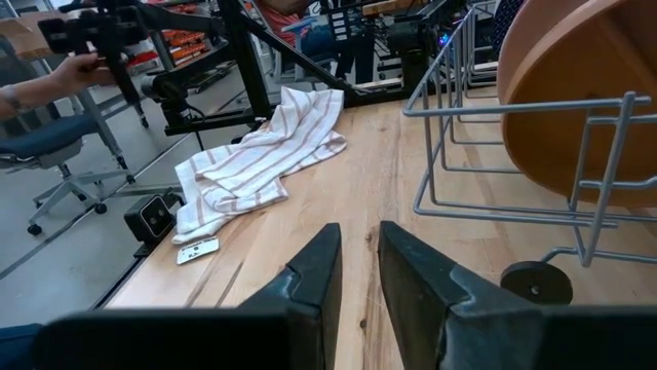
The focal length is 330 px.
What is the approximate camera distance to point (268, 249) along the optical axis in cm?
38.2

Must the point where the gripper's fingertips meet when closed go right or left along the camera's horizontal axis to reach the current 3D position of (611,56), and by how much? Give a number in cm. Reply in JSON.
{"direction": "right", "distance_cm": 16.4}

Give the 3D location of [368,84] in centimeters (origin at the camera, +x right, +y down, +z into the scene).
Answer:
(10.1, -25.2, 84.6)

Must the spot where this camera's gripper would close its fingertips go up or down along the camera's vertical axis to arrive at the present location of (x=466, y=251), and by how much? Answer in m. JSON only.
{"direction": "down", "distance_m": 0.045}

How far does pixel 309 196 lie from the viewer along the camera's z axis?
1.511 ft

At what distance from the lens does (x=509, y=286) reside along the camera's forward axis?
0.241 m

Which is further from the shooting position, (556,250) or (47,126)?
(47,126)

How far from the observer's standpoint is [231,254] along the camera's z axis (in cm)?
38.7

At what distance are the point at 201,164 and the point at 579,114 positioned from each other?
514mm

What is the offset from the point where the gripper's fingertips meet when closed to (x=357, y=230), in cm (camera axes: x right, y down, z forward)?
(2.3, 3.4, 26.6)

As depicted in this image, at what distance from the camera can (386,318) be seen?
271 mm

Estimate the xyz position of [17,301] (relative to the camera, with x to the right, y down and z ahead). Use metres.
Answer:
(-1.571, 0.596, 1.672)

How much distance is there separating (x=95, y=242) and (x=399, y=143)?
7.179 feet

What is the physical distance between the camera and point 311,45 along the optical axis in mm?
2836

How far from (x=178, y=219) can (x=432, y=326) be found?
0.447m

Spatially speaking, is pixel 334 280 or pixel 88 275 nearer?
pixel 334 280

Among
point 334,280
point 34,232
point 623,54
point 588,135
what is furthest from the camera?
point 34,232

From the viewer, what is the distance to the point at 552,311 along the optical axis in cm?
3.7

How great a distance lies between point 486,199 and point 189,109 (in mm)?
795

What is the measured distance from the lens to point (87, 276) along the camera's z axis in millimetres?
1738

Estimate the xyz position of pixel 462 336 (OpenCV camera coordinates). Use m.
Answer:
(0.023, 0.026, 0.056)

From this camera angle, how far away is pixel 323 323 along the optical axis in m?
0.067

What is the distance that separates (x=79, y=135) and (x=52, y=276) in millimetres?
1162

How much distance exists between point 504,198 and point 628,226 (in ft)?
0.348

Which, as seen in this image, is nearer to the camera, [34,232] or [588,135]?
[588,135]

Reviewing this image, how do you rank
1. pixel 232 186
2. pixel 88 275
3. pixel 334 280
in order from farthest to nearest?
pixel 88 275 → pixel 232 186 → pixel 334 280

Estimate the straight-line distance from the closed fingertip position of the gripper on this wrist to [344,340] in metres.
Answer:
0.186
